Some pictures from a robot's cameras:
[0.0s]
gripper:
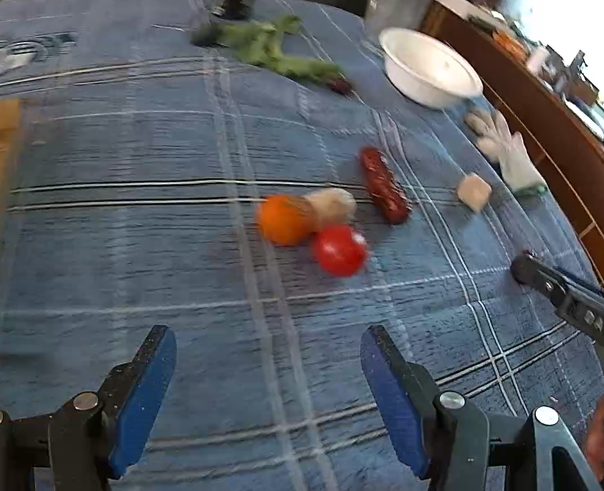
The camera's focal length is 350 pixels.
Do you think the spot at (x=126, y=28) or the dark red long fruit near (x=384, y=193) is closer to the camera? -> The dark red long fruit near (x=384, y=193)
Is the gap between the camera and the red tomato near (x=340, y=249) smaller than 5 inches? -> No
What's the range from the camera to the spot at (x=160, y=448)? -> 4.8 inches
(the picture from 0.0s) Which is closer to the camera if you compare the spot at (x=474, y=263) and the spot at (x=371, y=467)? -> The spot at (x=371, y=467)
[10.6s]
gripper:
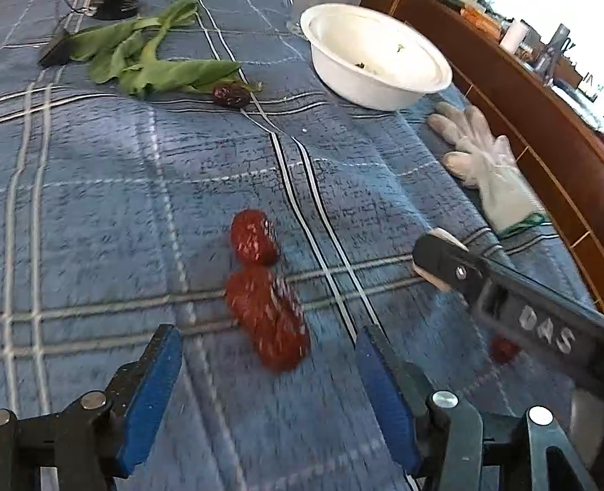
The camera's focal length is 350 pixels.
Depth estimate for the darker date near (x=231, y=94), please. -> 8.9 inches
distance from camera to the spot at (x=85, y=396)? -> 2.7 inches
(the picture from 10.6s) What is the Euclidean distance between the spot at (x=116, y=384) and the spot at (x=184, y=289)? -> 2.9 inches
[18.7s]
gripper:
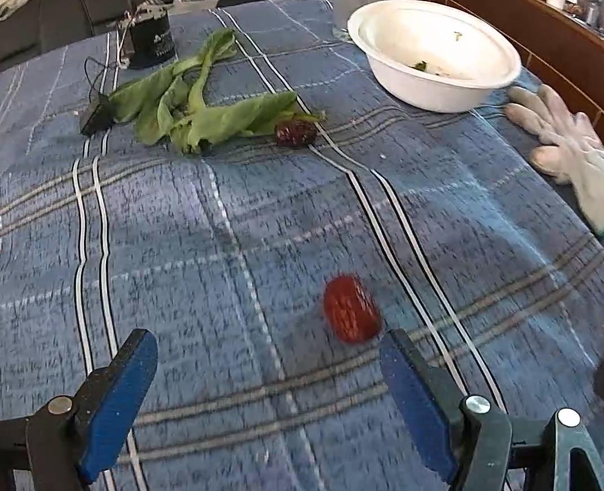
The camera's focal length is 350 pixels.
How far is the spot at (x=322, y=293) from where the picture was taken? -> 6.3 inches
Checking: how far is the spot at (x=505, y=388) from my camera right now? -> 5.2 inches
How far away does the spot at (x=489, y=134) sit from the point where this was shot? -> 9.2 inches
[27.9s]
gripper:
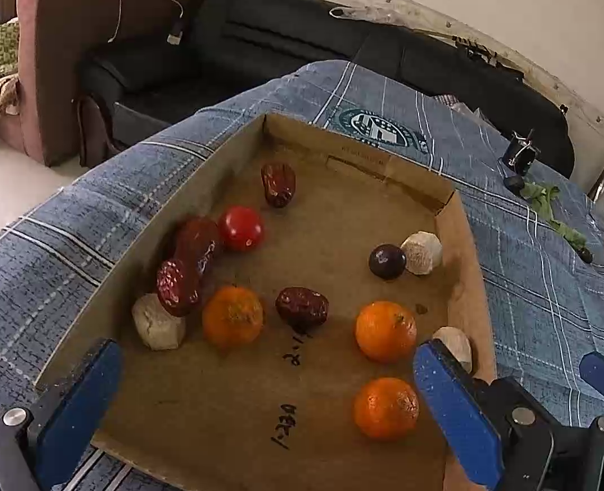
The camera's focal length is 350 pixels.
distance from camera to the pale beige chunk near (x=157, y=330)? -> 6.0 inches
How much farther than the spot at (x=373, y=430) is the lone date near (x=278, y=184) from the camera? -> 4.2 inches
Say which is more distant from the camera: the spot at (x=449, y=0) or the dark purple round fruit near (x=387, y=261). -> The spot at (x=449, y=0)
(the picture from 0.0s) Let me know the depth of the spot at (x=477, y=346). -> 8.4 inches
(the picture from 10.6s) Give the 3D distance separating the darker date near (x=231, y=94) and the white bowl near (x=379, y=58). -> 7.5 inches
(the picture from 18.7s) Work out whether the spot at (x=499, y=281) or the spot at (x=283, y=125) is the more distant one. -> The spot at (x=283, y=125)
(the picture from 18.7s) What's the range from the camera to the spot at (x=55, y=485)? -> 1.6 inches
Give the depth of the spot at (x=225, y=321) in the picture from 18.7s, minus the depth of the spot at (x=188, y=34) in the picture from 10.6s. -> -5.5 inches
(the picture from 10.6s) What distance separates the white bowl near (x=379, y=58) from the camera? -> 12.8 inches
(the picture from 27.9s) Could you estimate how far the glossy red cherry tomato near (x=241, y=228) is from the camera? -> 8.1 inches
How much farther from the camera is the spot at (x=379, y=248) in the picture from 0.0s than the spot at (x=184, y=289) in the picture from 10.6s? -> 3.5 inches
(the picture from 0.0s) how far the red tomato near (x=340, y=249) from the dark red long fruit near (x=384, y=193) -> 2.9 inches
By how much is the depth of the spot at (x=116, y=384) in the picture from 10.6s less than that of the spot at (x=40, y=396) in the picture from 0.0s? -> 1.5 inches
